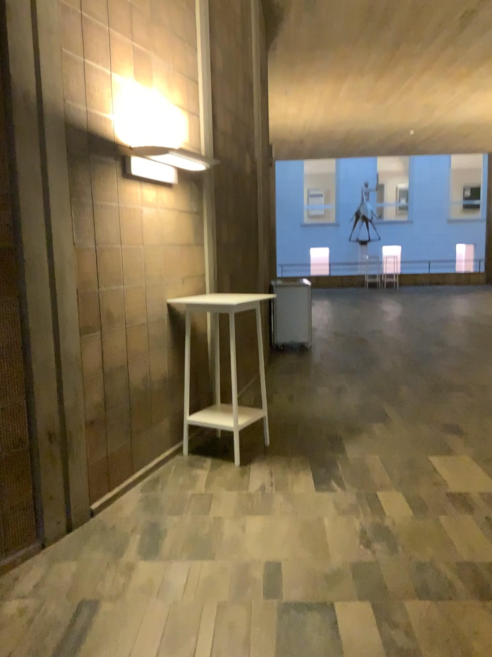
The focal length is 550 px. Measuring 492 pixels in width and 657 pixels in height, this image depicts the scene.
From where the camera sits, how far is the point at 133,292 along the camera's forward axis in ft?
11.6

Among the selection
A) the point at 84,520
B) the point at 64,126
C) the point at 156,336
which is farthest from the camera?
the point at 156,336

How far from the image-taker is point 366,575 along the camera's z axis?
2.52 metres

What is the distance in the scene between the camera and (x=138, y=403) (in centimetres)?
364

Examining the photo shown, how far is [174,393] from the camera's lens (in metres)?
4.08

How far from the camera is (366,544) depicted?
9.09ft

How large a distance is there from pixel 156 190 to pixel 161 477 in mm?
1942

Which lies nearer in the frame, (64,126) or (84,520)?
(64,126)

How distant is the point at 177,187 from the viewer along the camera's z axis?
401 cm

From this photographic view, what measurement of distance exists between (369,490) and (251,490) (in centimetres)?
72

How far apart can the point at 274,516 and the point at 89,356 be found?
1386 mm

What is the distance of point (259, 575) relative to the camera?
254cm

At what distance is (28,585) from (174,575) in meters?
0.66

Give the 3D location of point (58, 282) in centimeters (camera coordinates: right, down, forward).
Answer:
(-97, -20, 286)

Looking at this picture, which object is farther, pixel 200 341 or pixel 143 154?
pixel 200 341

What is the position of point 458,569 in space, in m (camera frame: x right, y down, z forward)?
(0.99, 1.15, 2.54)

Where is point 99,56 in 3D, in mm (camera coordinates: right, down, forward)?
(-832, -1517, 3139)

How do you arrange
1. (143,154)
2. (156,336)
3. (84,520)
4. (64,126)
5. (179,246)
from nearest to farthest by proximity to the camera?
(64,126) < (84,520) < (143,154) < (156,336) < (179,246)

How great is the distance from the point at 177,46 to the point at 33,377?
274 centimetres

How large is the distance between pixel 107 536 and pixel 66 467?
1.41 feet

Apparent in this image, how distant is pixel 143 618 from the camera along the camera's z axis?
226 cm

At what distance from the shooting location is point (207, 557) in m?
2.70
